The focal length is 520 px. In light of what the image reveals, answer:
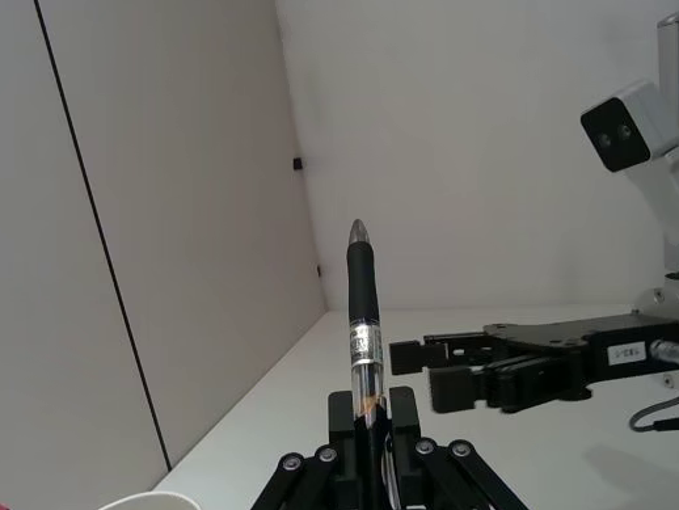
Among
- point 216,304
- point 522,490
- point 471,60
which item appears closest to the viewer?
point 522,490

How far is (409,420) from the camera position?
156 mm

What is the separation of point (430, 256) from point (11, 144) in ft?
1.806

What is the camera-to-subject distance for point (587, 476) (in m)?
0.426

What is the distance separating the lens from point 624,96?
0.276m

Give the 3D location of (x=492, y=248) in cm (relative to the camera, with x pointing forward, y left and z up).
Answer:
(74.0, -22.0, 1.0)

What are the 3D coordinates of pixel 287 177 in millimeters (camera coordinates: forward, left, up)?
(763, 76, 115)

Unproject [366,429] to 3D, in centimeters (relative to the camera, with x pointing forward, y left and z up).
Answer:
(15.9, -0.8, -5.3)

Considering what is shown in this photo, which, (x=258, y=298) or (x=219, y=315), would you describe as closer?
(x=219, y=315)

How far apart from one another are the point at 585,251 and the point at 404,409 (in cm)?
62.6

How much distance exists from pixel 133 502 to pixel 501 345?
239mm

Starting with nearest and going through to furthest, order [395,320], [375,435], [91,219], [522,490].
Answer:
[375,435], [522,490], [91,219], [395,320]

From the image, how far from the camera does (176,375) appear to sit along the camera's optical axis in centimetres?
55.0

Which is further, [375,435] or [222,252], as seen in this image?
[222,252]

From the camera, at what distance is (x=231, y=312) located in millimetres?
641

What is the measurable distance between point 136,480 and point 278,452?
134mm

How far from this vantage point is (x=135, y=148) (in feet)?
1.653

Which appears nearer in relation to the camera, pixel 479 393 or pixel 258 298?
pixel 479 393

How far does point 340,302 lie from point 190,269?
33.4 centimetres

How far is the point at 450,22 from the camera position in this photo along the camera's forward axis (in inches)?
25.89

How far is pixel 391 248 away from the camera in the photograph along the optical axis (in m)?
0.793

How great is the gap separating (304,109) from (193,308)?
35.3cm

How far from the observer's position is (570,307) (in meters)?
0.730
